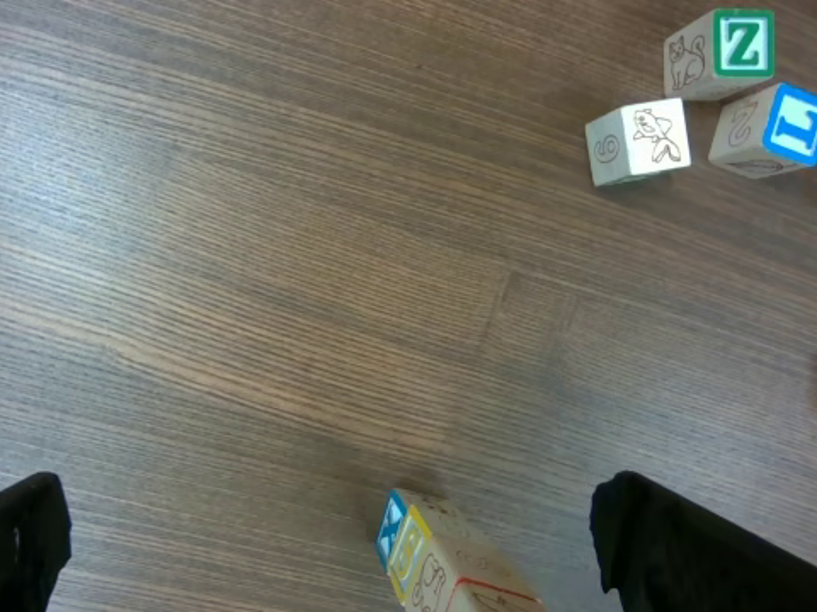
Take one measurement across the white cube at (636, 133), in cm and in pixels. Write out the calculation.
True size: about 3.1 cm
Edges: (631, 106), (644, 176)
Apparent size = sqrt((644 - 631)^2 + (176 - 106)^2) = 71 px
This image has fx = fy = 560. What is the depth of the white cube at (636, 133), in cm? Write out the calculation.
Depth = focal length * true size / apparent size = 560 * 3.1 / 71 = 24.5 cm
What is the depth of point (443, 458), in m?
0.262
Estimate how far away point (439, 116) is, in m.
0.258
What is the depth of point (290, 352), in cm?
25.2
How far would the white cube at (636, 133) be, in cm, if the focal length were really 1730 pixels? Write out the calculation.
Depth = focal length * true size / apparent size = 1730 * 3.1 / 71 = 75.5 cm
